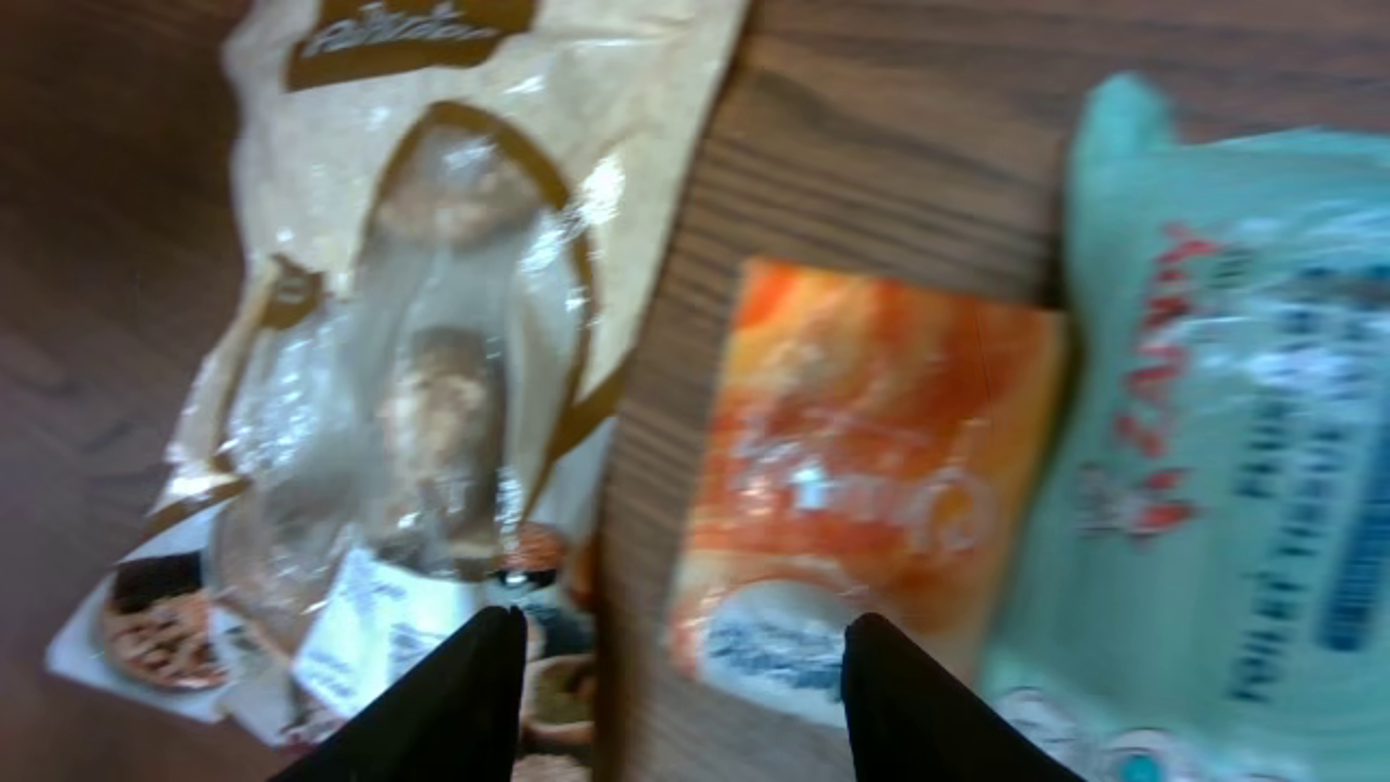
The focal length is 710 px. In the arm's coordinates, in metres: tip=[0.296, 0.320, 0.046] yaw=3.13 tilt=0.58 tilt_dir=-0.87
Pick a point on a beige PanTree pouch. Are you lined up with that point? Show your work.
Beige PanTree pouch: at (470, 131)
Where the gripper would land: (750, 593)
Offset right in the image ≈ -0.061 m
Offset up in the image ≈ 0.087 m
Image right, in the arm's axes = (cos(yaw), sin(yaw)) = (cos(3.13), sin(3.13)) = (-1.000, 0.012)
Image up, in the arm's axes = (-sin(yaw), cos(yaw)) = (-0.012, -1.000)
Move = offset right × image right + offset up × image up = -0.061 × (-1.000, 0.012) + 0.087 × (-0.012, -1.000) = (0.060, -0.088) m
New position = tip + move = (0.296, 0.320) + (0.060, -0.088) = (0.356, 0.232) m
Distance to move = √(0.060² + (-0.088)²) = 0.107 m
Lined up (within 0.02 m)? 0.107 ≥ 0.02, so no
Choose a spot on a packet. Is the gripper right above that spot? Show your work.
Packet: at (880, 415)
Where the gripper would land: (750, 593)
Offset right in the image ≈ 0.022 m
Offset up in the image ≈ 0.030 m
Image right, in the arm's axes = (cos(yaw), sin(yaw)) = (cos(3.13), sin(3.13)) = (-1.000, 0.012)
Image up, in the arm's axes = (-sin(yaw), cos(yaw)) = (-0.012, -1.000)
Move = offset right × image right + offset up × image up = 0.022 × (-1.000, 0.012) + 0.030 × (-0.012, -1.000) = (-0.022, -0.030) m
New position = tip + move = (0.296, 0.320) + (-0.022, -0.030) = (0.274, 0.290) m
Distance to move = √((-0.022)² + (-0.030)²) = 0.037 m
Lined up (within 0.02 m)? 0.037 ≥ 0.02, so no
